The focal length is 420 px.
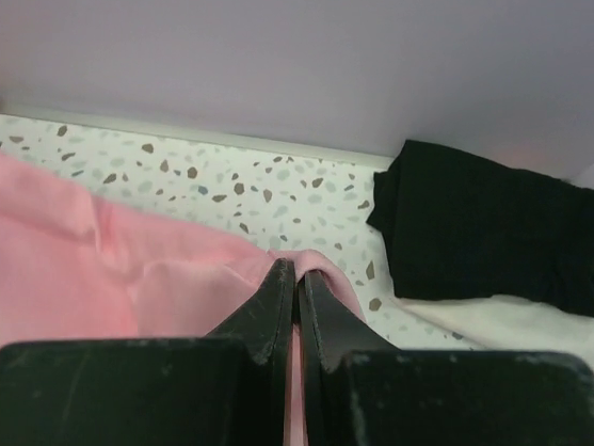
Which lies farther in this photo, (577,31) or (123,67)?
(123,67)

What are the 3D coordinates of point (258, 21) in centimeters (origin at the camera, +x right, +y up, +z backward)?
(-4.3, 22.7, -46.9)

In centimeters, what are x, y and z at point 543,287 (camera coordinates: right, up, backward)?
(28.6, -7.5, -48.3)

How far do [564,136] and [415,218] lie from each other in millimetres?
256

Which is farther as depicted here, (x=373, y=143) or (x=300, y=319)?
(x=373, y=143)

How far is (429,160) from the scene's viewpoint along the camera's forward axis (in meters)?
0.574

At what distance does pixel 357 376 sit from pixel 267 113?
0.595m

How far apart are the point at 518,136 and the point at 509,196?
0.118m

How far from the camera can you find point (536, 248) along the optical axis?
49.3 cm

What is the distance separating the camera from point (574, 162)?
0.623 metres

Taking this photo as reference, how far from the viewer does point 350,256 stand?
0.556 m

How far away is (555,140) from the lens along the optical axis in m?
0.584

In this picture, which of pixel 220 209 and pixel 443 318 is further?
pixel 220 209

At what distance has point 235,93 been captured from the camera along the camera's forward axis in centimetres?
57.2

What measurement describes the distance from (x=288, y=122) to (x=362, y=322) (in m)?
0.550

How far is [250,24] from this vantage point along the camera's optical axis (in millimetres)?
473

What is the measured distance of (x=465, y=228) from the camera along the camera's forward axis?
511 mm

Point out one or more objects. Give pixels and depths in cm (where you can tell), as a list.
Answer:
- pink t-shirt [78,266]
- off-white t-shirt [483,319]: 49.6 cm
- black t-shirt [483,223]: 51.0 cm
